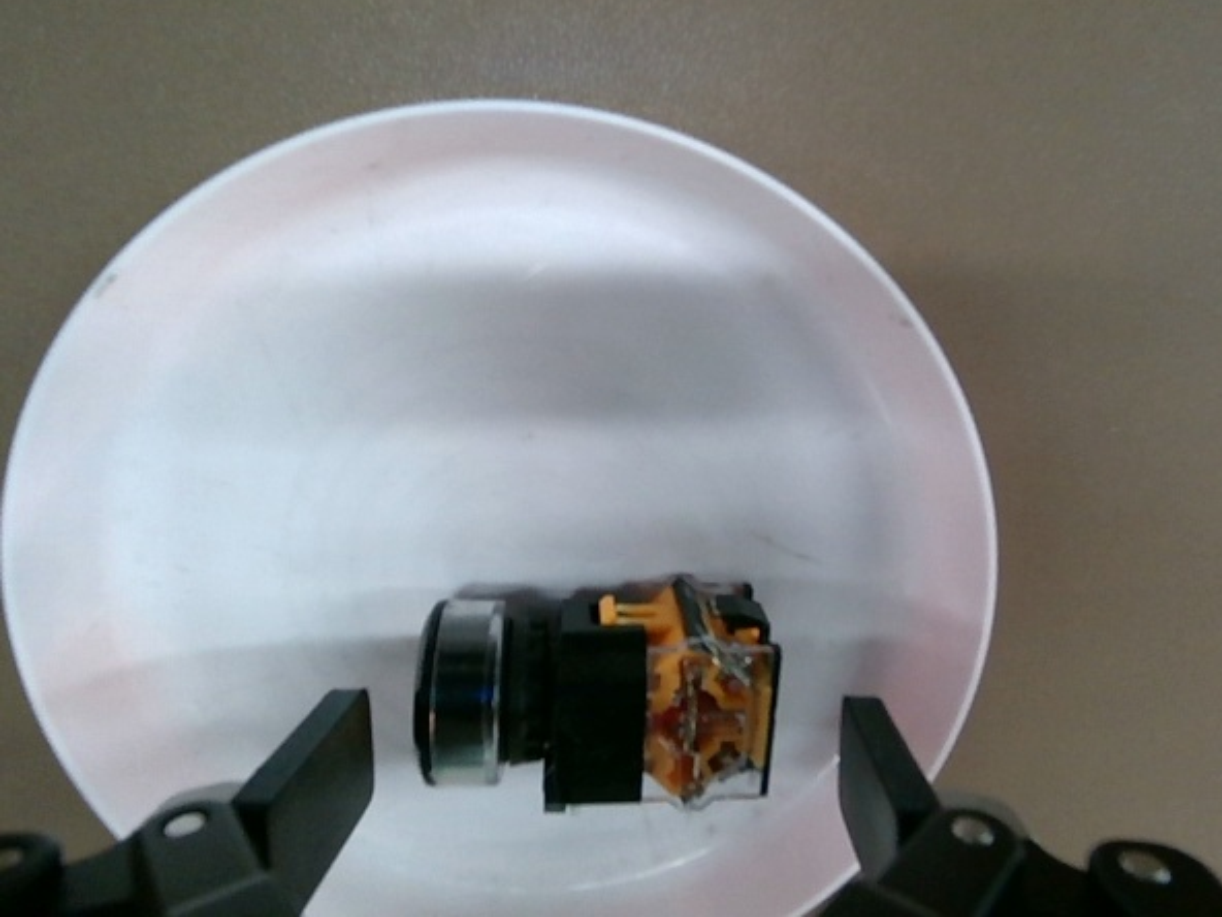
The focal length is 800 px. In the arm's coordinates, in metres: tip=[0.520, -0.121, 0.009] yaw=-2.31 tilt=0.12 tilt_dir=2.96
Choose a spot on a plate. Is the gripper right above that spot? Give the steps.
Plate: pixel (442, 350)
Spot straight below the gripper: (613, 715)
Offset right in the image ≈ -0.031 m
Offset up in the image ≈ 0.075 m
Image right, in the arm's axes = (cos(yaw), sin(yaw)) = (cos(-2.31), sin(-2.31)) = (-0.674, -0.739)
Image up, in the arm's axes = (-sin(yaw), cos(yaw)) = (0.739, -0.674)
Move = offset right * image right + offset up * image up = -0.031 * (-0.674, -0.739) + 0.075 * (0.739, -0.674) = (0.076, -0.028) m
Target = tip + move = (0.520, -0.121) + (0.076, -0.028) = (0.596, -0.149) m
Length of the move = sqrt(0.076^2 + (-0.028)^2) = 0.081 m
Lined up (within 0.02 m)? 0.081 >= 0.02, so no
